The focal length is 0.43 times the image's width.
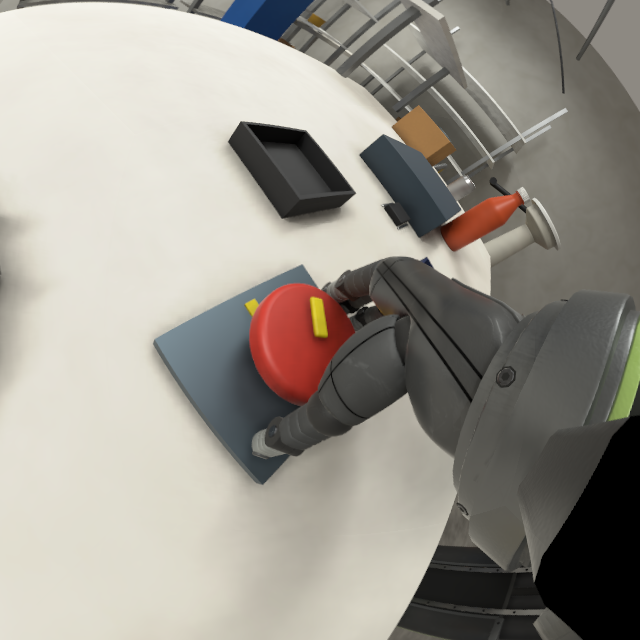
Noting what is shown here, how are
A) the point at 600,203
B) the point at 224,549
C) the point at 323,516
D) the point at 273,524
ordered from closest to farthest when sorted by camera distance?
the point at 224,549 → the point at 273,524 → the point at 323,516 → the point at 600,203

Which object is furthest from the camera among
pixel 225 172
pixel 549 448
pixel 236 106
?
pixel 236 106

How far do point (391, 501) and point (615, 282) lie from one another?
4973 mm

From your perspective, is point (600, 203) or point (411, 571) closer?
point (411, 571)

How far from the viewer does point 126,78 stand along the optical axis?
150 millimetres

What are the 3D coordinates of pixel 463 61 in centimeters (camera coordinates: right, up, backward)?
(208.4, 375.4, -231.3)

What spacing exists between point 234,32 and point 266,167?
619 mm

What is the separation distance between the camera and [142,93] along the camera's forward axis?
160 millimetres

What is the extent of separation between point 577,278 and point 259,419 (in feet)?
15.628

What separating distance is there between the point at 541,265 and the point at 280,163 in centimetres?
445.2

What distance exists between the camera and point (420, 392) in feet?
0.209

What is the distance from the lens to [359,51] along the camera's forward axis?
0.708 m

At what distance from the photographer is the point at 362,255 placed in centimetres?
27.9

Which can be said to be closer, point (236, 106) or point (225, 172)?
point (225, 172)

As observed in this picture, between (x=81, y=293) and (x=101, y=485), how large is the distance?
0.301ft

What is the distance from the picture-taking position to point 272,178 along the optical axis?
0.670 feet

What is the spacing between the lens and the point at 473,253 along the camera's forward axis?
76.2cm

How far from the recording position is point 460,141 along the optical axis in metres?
3.028

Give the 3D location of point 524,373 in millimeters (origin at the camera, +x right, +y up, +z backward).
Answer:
(34, -9, -36)

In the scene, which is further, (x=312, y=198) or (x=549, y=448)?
(x=312, y=198)

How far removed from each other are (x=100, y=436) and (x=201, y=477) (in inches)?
2.06

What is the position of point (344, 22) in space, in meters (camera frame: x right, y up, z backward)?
(0.427, 5.183, -2.732)

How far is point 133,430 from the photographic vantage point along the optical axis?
9.8 centimetres
